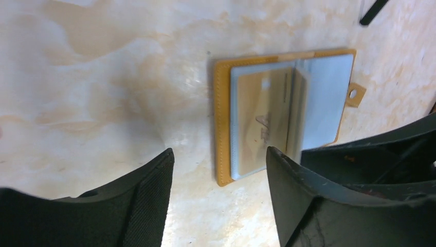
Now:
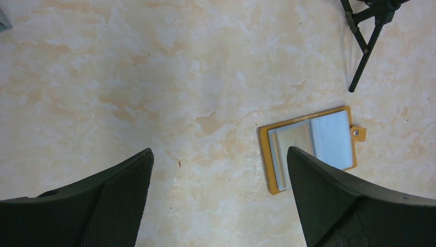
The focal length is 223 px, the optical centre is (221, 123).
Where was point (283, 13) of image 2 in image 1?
out of view
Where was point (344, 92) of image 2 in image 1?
[354, 24]
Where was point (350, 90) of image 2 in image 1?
[362, 22]
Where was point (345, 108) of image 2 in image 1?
[350, 51]
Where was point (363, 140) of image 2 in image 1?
[355, 105]
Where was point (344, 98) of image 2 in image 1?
[350, 35]
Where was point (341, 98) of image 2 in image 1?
[347, 34]
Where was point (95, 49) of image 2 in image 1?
out of view
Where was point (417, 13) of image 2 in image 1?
out of view
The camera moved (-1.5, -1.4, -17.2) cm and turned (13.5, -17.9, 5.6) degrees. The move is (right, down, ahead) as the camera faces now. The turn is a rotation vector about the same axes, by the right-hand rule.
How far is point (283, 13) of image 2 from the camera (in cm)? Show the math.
Same point in image 1: out of view, so can't triangulate
Estimated depth ≈ 32.2 cm
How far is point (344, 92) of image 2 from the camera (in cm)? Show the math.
Same point in image 1: (354, 24)
Lens distortion: small
With the camera's turn undone = (354, 24) rotated by (-13.5, 17.9, -5.6) degrees = (443, 47)
Disparity in x = 443 − 344 = 99 px
Pixels from centre = 443 − 221 = 222 px
Depth = (focal length × move right − pixels from centre × move ahead) ÷ disparity = (223 × (-1.5) − 222 × (-17.2)) ÷ 99 = (-334.5 − (-3818.4)) ÷ 99 = 3483.9 ÷ 99 = 35.2 cm
